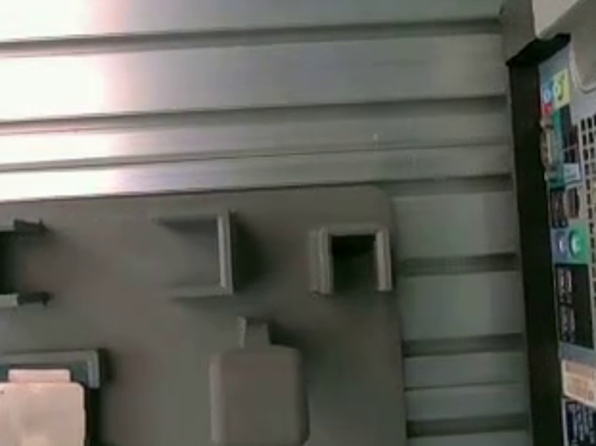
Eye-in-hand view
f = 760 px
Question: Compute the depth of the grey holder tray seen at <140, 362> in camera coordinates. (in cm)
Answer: 36

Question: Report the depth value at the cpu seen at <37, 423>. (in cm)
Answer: 35

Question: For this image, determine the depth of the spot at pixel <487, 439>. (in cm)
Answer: 38

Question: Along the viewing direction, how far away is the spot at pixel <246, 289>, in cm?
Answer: 37

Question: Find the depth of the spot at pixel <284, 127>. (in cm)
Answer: 38

